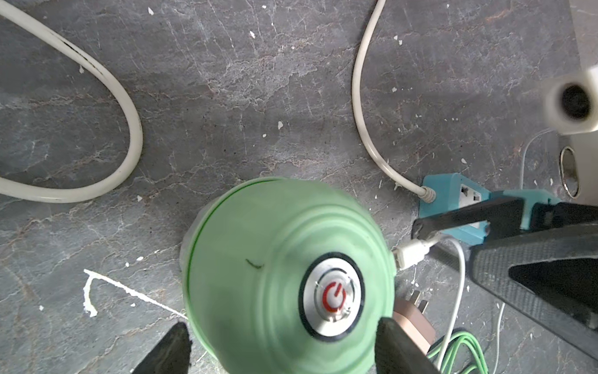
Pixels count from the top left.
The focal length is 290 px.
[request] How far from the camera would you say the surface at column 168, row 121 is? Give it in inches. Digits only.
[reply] 7.4
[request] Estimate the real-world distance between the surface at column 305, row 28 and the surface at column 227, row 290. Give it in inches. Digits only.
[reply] 8.7
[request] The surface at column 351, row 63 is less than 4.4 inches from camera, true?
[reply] No.
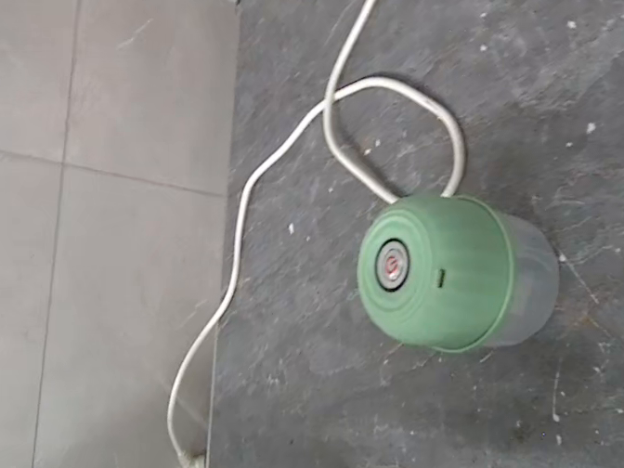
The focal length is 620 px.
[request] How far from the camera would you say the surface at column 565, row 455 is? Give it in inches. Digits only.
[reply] 14.8
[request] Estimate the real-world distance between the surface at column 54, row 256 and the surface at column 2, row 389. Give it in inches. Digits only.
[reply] 5.8
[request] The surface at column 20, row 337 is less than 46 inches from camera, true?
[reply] Yes.
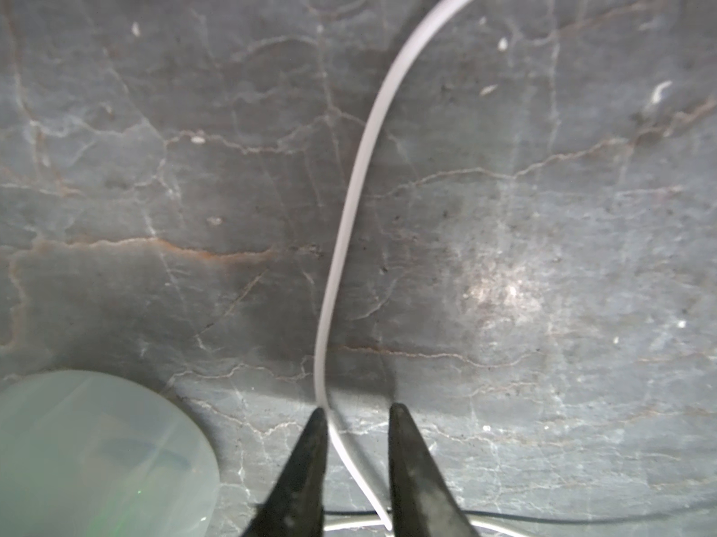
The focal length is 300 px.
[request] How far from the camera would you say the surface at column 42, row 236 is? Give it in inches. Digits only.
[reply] 3.3
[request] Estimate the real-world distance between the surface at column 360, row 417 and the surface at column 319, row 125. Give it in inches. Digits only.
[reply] 3.5
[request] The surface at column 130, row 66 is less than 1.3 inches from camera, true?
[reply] No.
